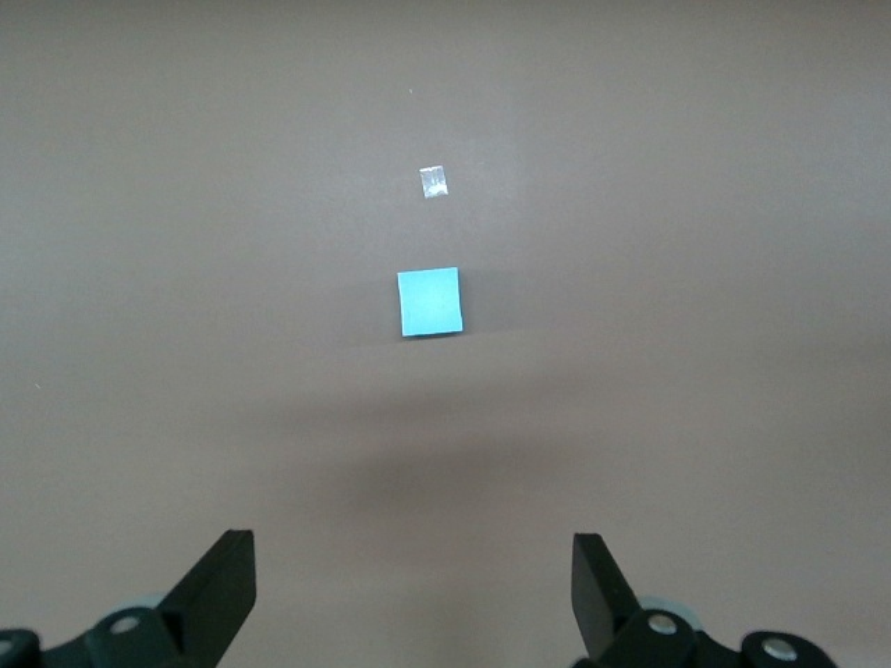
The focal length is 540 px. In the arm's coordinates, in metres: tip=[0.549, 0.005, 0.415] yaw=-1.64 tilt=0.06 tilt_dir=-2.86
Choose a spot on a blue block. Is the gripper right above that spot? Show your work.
Blue block: pixel (428, 291)
Going straight down, the gripper lands at: (431, 340)
Error right in the picture ≈ -0.003 m
Error up in the picture ≈ 0.053 m
Picture right, in the arm's axes = (cos(yaw), sin(yaw)) = (cos(-1.64), sin(-1.64)) = (-0.069, -0.998)
Picture up, in the arm's axes = (-sin(yaw), cos(yaw)) = (0.998, -0.069)
Move = error right × picture right + error up × picture up = -0.003 × (-0.069, -0.998) + 0.053 × (0.998, -0.069) = (0.053, -0.001) m
New position = tip + move = (0.549, 0.005) + (0.053, -0.001) = (0.602, 0.004) m
Distance to move = √(0.053² + (-0.001)²) = 0.053 m
Lined up (within 0.02 m)? 0.053 ≥ 0.02, so no
